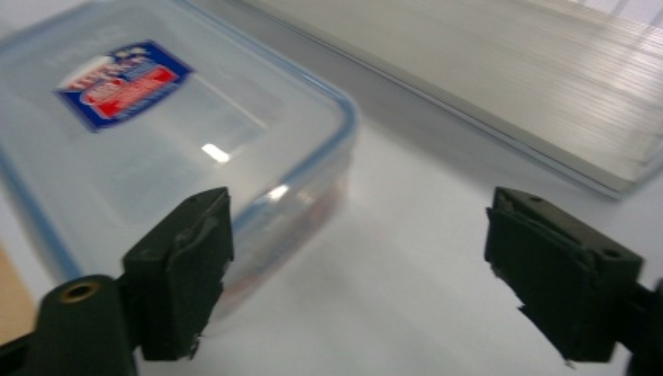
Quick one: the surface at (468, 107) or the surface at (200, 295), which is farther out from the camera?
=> the surface at (468, 107)
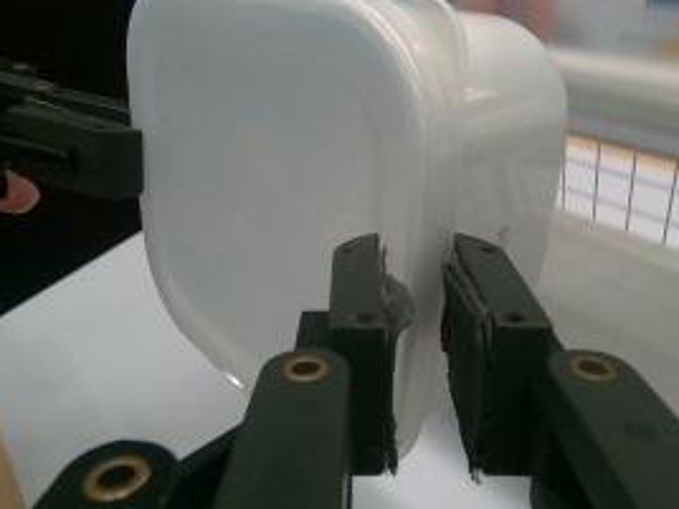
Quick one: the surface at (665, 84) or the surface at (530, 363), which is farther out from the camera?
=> the surface at (665, 84)
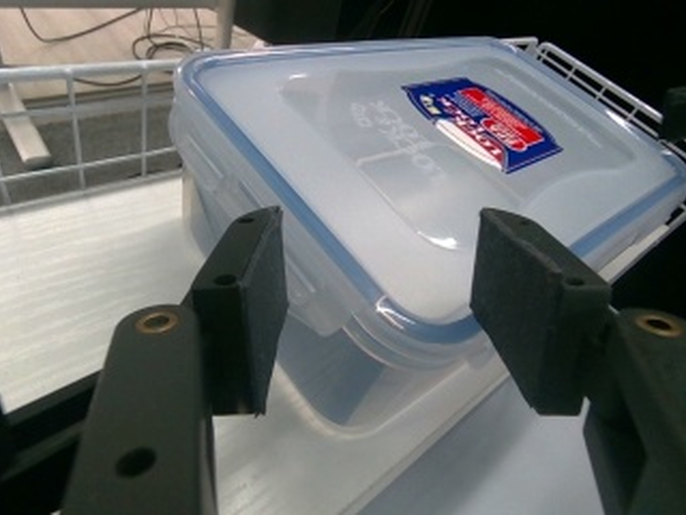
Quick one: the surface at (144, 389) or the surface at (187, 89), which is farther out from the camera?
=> the surface at (187, 89)
